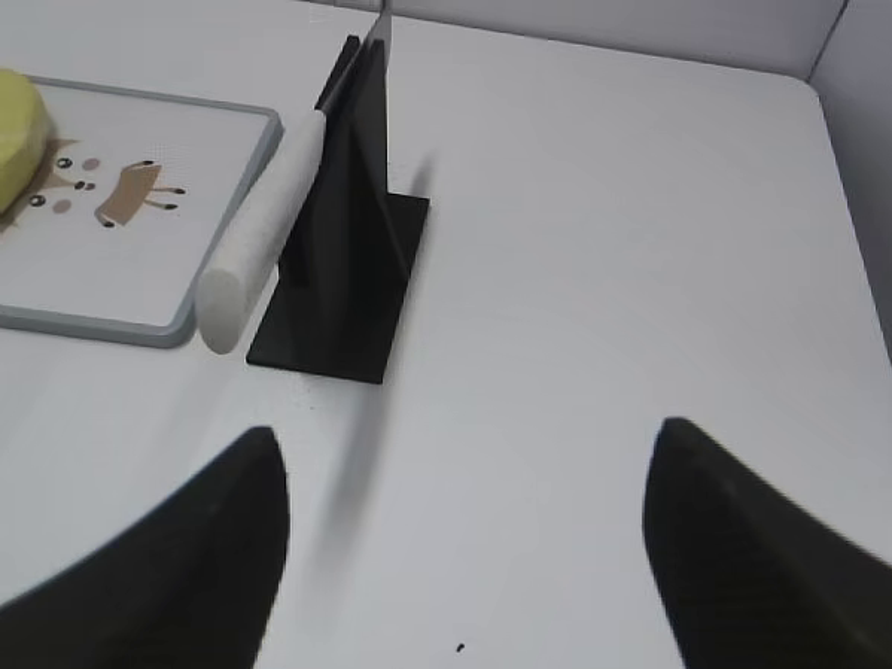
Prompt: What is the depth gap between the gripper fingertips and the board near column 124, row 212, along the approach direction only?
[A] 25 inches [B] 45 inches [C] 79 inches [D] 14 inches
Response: D

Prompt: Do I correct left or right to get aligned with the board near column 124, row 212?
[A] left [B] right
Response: A

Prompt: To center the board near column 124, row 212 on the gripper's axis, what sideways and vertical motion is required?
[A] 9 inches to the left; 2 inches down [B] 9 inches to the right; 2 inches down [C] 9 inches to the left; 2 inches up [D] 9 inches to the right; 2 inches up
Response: A

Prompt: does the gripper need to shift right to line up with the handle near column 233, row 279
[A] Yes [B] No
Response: B

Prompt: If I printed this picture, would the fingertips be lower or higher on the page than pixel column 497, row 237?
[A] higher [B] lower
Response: B

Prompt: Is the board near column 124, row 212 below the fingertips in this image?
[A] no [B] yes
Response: A

